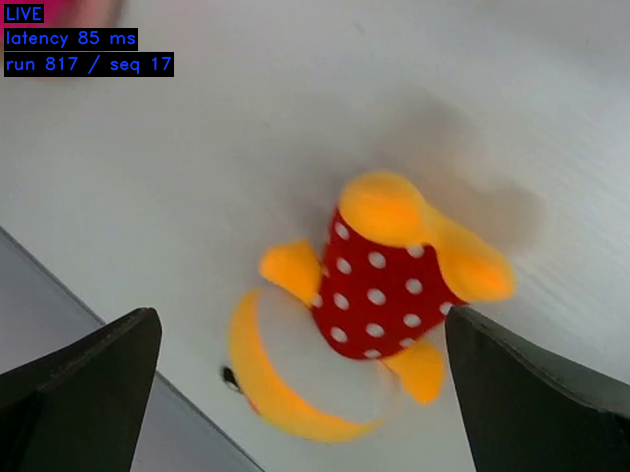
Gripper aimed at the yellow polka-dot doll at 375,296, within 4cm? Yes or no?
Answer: No
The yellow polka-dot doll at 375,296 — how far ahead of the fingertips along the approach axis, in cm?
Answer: 7cm
